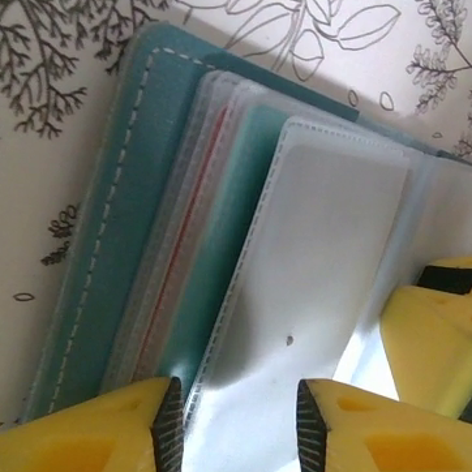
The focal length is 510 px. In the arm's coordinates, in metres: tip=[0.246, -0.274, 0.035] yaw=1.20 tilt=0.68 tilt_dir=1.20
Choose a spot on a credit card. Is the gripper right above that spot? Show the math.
Credit card: at (184, 244)
Where the gripper would land: (213, 377)
Gap right in the picture ≈ -0.001 m
Gap up in the picture ≈ 0.028 m
Picture right, in the arm's axes = (cos(yaw), sin(yaw)) = (cos(1.20), sin(1.20)) = (0.362, 0.932)
Picture up, in the arm's axes = (-sin(yaw), cos(yaw)) = (-0.932, 0.362)
Move = gap right × picture right + gap up × picture up = -0.001 × (0.362, 0.932) + 0.028 × (-0.932, 0.362) = (-0.026, 0.009) m
Target = tip + move = (0.246, -0.274) + (-0.026, 0.009) = (0.220, -0.265) m
Length of the move = √((-0.026)² + 0.009²) = 0.028 m
Lined up (within 0.02 m)? 0.028 ≥ 0.02, so no
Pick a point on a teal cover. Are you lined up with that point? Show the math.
Teal cover: at (116, 202)
Where the gripper would land: (213, 377)
Gap right in the picture ≈ -0.010 m
Gap up in the picture ≈ 0.037 m
Picture right, in the arm's axes = (cos(yaw), sin(yaw)) = (cos(1.20), sin(1.20)) = (0.362, 0.932)
Picture up, in the arm's axes = (-sin(yaw), cos(yaw)) = (-0.932, 0.362)
Move = gap right × picture right + gap up × picture up = -0.010 × (0.362, 0.932) + 0.037 × (-0.932, 0.362) = (-0.038, 0.004) m
Target = tip + move = (0.246, -0.274) + (-0.038, 0.004) = (0.208, -0.270) m
Length of the move = √((-0.038)² + 0.004²) = 0.038 m
Lined up (within 0.02 m)? 0.038 ≥ 0.02, so no
